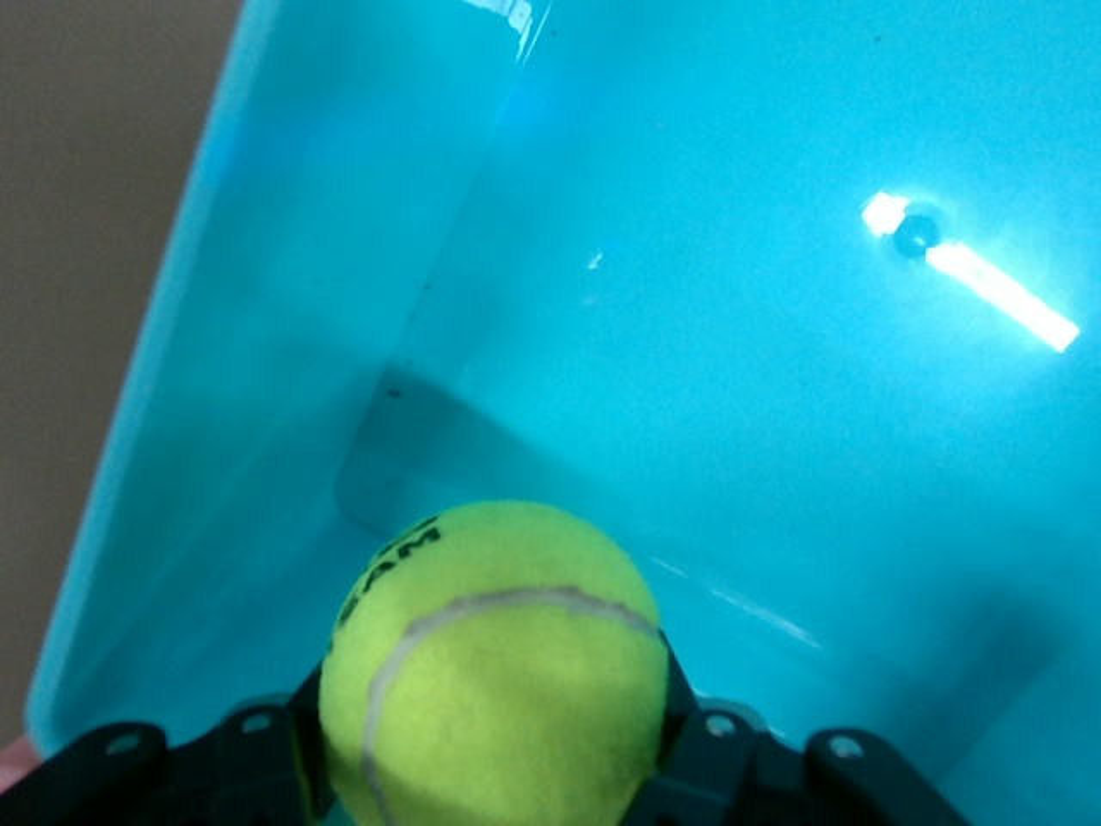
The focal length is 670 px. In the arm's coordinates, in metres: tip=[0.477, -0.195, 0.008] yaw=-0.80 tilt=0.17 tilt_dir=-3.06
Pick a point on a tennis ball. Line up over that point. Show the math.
Tennis ball: at (501, 661)
Where the gripper would land: (519, 625)
Gap right in the picture ≈ 0.009 m, after correcting for the viewing angle (in raw pixels, the point is left of the landing spot)
Gap up in the picture ≈ 0.036 m, after correcting for the viewing angle (in raw pixels, the point is below the landing spot)
Picture right, in the arm's axes = (cos(yaw), sin(yaw)) = (cos(-0.80), sin(-0.80)) = (0.697, -0.717)
Picture up, in the arm's axes = (-sin(yaw), cos(yaw)) = (0.717, 0.697)
Move = gap right · picture right + gap up · picture up = 0.009 · (0.697, -0.717) + 0.036 · (0.717, 0.697) = (0.032, 0.019) m
Goal = tip + move = (0.477, -0.195) + (0.032, 0.019) = (0.509, -0.176) m
Distance to move = √(0.032² + 0.019²) = 0.037 m
Lined up before moving (within 0.02 m)? 0.037 ≥ 0.02, so no
